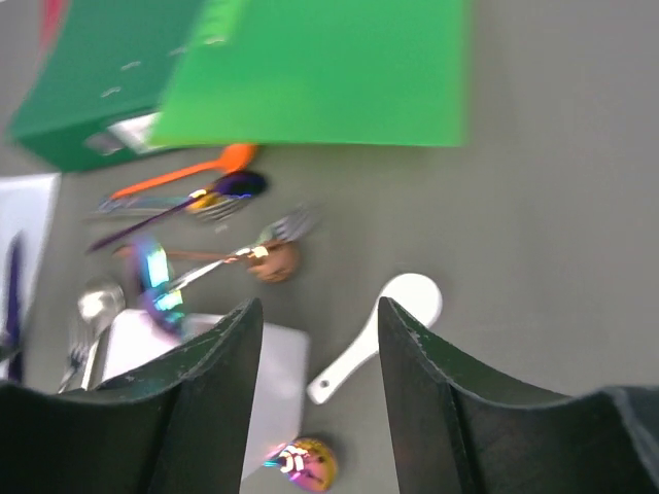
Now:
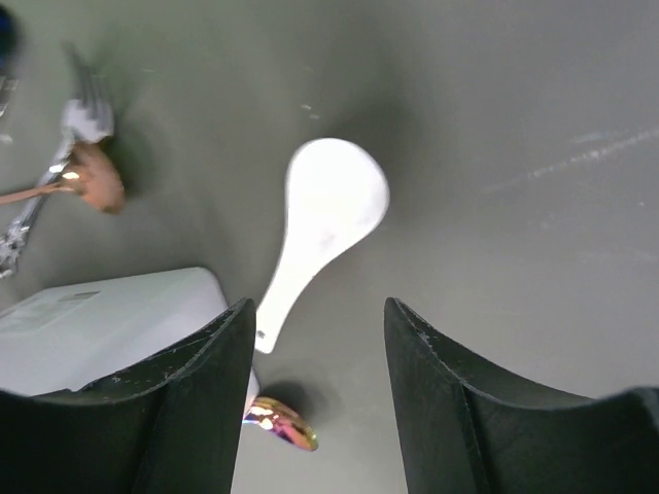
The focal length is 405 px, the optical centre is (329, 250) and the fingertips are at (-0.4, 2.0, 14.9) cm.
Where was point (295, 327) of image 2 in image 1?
[348, 389]
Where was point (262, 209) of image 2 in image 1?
[359, 306]
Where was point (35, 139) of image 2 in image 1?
[240, 233]
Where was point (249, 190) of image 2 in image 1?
[356, 294]
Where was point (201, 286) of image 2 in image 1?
[296, 343]
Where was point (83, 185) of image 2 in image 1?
[260, 261]
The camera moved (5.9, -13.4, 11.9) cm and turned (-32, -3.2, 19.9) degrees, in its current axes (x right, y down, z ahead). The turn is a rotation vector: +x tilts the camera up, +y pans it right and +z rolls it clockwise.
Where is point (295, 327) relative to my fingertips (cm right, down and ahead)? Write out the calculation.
In image 1: (348, 389)
Lens distortion: small
Corrected for the turn = (348, 389) rotated by (32, 3.2, -19.9) degrees = (376, 142)
Disparity in y = 142 - 327 = -185 px
Pixels from centre = 142 - 250 = -108 px
Depth = (focal length * move down - pixels from centre * move ahead) / disparity = (405 * (-13.4) - (-108) * 11.9) / (-185) = (-5427 - (-1285.2)) / (-185) = -4141.8 / (-185) = 22.4 cm
Right of the camera = (x - centre x) * depth / focal length = (295 - 329) * 22.4 / 405 = -1.9 cm
Down from the camera = (y - centre y) * depth / focal length = (327 - 250) * 22.4 / 405 = 4.3 cm
Offset = (right, down, depth) - fingertips = (-1.9, 4.3, 22.4) - (-0.4, 2.0, 14.9) = (-1.5, 2.3, 7.5) cm
Between the fingers? no
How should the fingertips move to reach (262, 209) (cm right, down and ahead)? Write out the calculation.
In image 1: (359, 306)
Lens distortion: small
Corrected for the turn = (359, 306) rotated by (32, 3.2, -19.9) degrees = (362, 53)
Disparity in y = 53 - 209 = -156 px
Pixels from centre = 53 - 250 = -197 px
Depth = (focal length * move down - pixels from centre * move ahead) / disparity = (405 * (-13.4) - (-197) * 11.9) / (-156) = (-5427 - (-2344.3)) / (-156) = -3082.7 / (-156) = 19.8 cm
Right of the camera = (x - centre x) * depth / focal length = (262 - 329) * 19.8 / 405 = -3.3 cm
Down from the camera = (y - centre y) * depth / focal length = (209 - 250) * 19.8 / 405 = -2.0 cm
Offset = (right, down, depth) - fingertips = (-3.3, -2.0, 19.8) - (-0.4, 2.0, 14.9) = (-2.9, -4.0, 4.9) cm
Between the fingers? no
